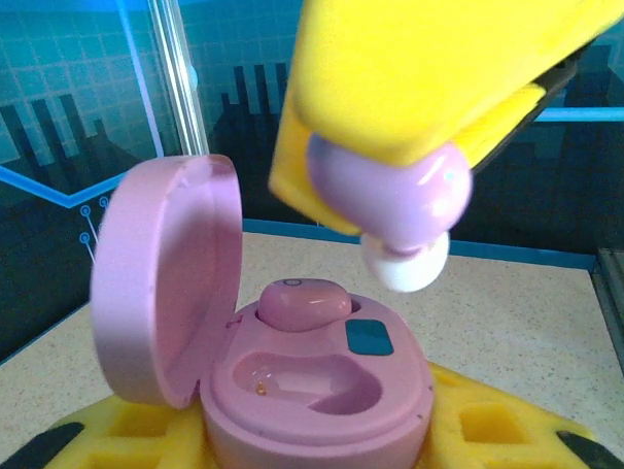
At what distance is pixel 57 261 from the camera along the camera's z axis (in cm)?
59.7

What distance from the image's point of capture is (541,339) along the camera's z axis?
0.46 metres

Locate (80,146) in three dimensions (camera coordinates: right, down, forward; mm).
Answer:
(-356, -135, 612)

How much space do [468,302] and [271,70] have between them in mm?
496

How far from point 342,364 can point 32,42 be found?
666mm

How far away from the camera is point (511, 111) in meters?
0.08

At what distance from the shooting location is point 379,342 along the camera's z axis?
0.240ft

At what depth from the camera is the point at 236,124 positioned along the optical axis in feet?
2.54

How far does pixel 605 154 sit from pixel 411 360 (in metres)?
0.64

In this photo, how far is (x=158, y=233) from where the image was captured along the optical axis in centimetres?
4.8

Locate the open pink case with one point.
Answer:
(312, 404)

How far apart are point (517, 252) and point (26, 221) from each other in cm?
74.4

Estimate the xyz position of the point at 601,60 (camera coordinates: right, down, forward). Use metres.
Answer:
(0.374, -0.225, 0.514)

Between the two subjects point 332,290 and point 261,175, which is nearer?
point 332,290

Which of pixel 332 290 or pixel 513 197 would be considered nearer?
pixel 332 290

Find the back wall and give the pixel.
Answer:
[559, 177]

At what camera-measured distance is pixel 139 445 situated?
5.5 centimetres

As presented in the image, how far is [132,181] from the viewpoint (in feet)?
0.17

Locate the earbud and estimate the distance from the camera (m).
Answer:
[389, 193], 0.046 m

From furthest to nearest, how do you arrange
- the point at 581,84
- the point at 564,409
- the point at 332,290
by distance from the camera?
the point at 581,84
the point at 564,409
the point at 332,290
